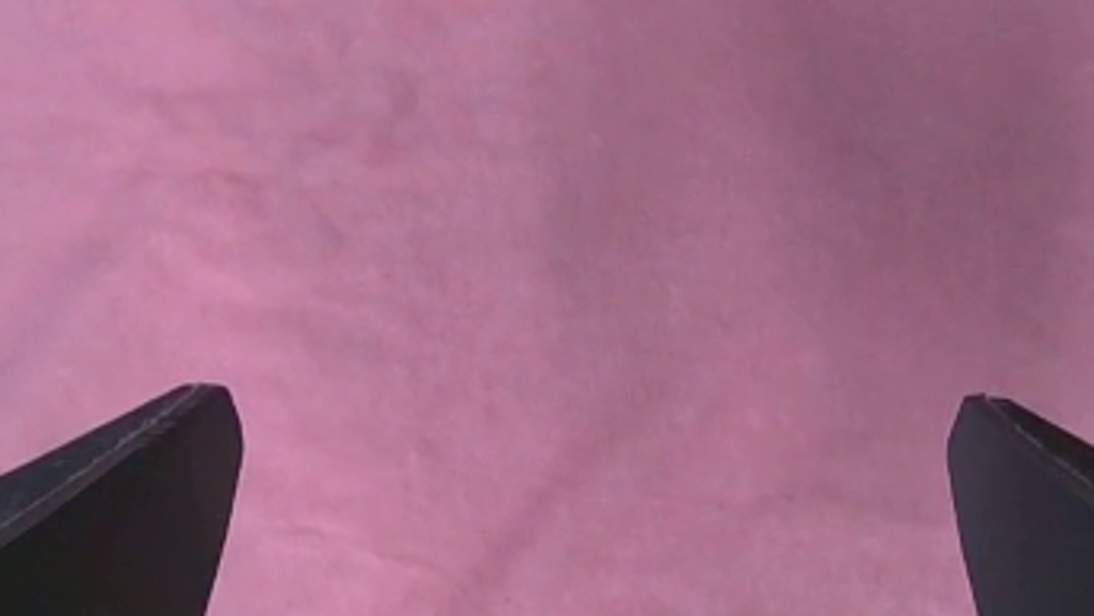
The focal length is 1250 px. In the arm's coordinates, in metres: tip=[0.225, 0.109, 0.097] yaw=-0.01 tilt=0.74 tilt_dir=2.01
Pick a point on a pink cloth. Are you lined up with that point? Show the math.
Pink cloth: pixel (620, 1)
Spot straight below the gripper: (767, 276)
Gap right in the image ≈ -0.027 m
Gap up in the image ≈ 0.049 m
Image right, in the arm's axes = (cos(yaw), sin(yaw)) = (cos(-0.01), sin(-0.01)) = (1.000, -0.010)
Image up, in the arm's axes = (-sin(yaw), cos(yaw)) = (0.010, 1.000)
Move = gap right × image right + gap up × image up = -0.027 × (1.000, -0.010) + 0.049 × (0.010, 1.000) = (-0.027, 0.049) m
Target = tip + move = (0.225, 0.109) + (-0.027, 0.049) = (0.198, 0.158) m
Length of the move = √((-0.027)² + 0.049²) = 0.056 m
Lined up (within 0.02 m)? 0.056 ≥ 0.02, so no
